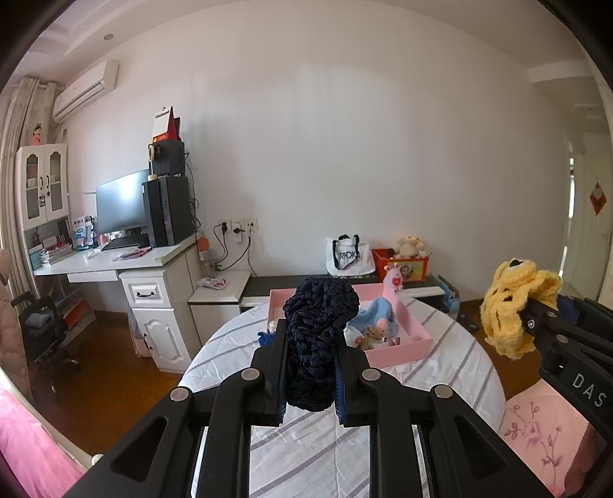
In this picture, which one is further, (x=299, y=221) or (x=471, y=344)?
(x=299, y=221)

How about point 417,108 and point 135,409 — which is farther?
point 417,108

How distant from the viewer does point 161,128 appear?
1079 mm

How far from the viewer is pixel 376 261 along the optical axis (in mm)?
1563

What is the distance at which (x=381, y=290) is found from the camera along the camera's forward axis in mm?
619

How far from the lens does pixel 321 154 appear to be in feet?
4.751

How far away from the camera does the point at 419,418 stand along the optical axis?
0.063 m

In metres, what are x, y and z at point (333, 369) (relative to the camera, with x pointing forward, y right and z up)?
(0.093, 0.010, -0.041)

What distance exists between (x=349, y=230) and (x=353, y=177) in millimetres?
365

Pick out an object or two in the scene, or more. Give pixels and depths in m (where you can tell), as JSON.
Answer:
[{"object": "pink giraffe toy", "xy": [392, 281]}, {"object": "white desk", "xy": [115, 260], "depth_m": 1.062}, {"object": "striped round table", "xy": [452, 367], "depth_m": 0.378}, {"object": "pink box", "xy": [402, 346], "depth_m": 0.392}, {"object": "blue cloth", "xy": [377, 312], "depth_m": 0.513}]

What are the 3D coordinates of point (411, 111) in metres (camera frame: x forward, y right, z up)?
(1.350, 0.730, 1.125)

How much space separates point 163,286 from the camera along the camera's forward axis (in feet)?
3.576

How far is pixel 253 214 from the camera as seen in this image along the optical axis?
1556 mm

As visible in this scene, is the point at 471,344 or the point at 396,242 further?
the point at 396,242

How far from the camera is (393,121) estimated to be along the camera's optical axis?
1.378 m

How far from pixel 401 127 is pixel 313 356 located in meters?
1.778

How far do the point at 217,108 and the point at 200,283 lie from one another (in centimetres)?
118.3

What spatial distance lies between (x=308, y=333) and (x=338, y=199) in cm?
155.1
